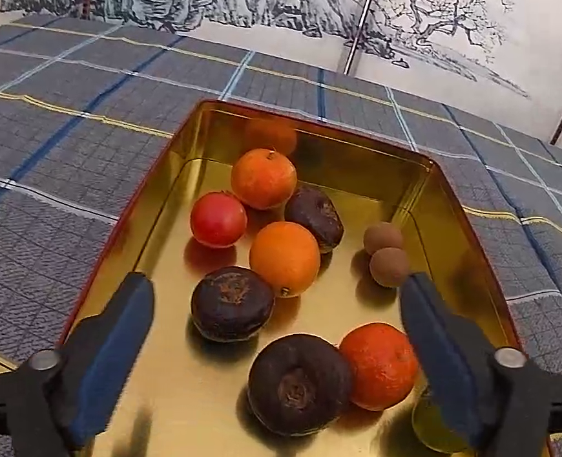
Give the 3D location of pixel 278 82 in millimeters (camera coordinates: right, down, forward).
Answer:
(-3, -174, 453)

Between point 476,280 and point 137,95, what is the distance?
320mm

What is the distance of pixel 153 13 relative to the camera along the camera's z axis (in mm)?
588

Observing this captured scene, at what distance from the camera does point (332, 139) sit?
0.268 metres

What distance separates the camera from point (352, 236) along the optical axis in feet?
0.857

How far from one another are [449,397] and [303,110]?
36.7 cm

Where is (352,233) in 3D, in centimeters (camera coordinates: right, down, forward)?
(4.8, 0.4, 26.5)

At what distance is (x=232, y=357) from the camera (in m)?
0.174

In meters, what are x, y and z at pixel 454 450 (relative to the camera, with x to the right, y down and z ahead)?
(0.073, 0.098, 0.140)

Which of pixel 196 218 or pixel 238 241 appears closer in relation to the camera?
pixel 196 218

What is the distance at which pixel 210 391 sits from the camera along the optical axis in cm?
15.8

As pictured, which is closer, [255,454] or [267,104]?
[255,454]

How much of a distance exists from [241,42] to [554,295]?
60.4 cm

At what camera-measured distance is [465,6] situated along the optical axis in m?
0.571

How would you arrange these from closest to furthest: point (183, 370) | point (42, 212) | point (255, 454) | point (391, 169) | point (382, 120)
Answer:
point (255, 454) → point (183, 370) → point (42, 212) → point (391, 169) → point (382, 120)

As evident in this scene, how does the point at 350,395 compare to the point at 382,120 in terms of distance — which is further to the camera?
the point at 382,120

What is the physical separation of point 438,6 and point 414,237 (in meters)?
0.528

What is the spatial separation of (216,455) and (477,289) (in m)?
0.150

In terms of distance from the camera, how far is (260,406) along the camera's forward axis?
14.2cm

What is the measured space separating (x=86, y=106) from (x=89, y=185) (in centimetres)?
11.5

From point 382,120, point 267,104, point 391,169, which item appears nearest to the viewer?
point 391,169

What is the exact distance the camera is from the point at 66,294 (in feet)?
0.560

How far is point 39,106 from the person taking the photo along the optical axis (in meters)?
0.286
